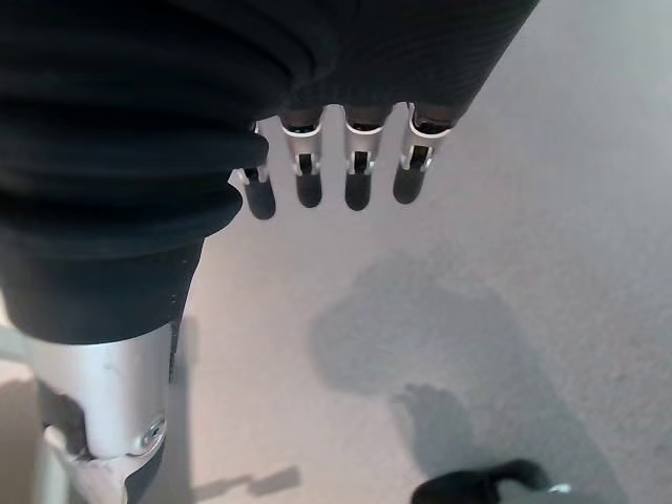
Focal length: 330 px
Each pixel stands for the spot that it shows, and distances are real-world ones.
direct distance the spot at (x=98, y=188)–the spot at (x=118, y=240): 10 mm.
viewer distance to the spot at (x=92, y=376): 106 mm.
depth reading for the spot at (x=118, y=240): 66 mm.
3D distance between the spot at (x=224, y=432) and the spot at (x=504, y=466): 471 mm.
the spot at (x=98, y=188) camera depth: 61 mm.
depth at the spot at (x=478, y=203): 624 mm.
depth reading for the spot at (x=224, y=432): 626 mm.
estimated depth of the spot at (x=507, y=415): 502 mm.
